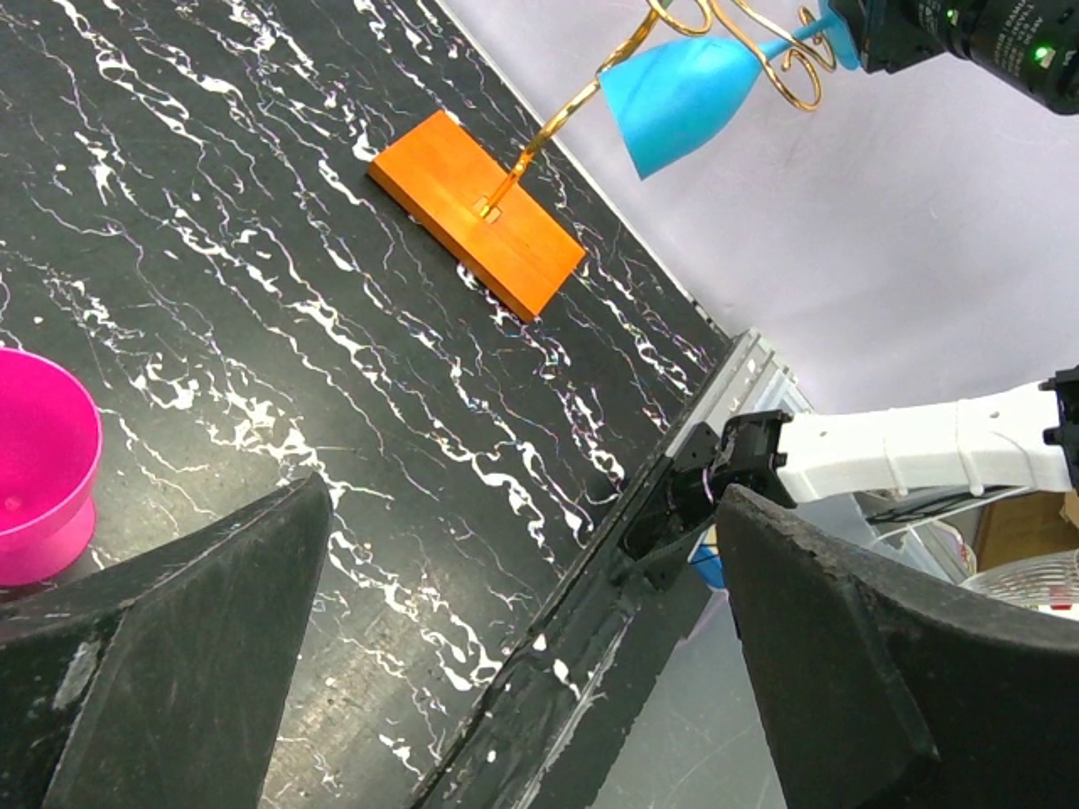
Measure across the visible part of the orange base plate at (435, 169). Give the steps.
Physical size ≈ 21.0 cm
Edges: (401, 138), (558, 288)
Size in the image = sqrt((558 - 401)^2 + (288 - 138)^2) = 217 px
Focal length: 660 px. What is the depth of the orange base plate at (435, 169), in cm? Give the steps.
Distance from the camera = focal length * physical size / size in the image = 660 * 21.0 / 217 = 63.9 cm
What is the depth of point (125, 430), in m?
0.44
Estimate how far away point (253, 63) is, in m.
0.60
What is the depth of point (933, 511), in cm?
82.5
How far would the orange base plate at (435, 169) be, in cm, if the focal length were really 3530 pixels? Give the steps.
Distance from the camera = focal length * physical size / size in the image = 3530 * 21.0 / 217 = 341.6 cm
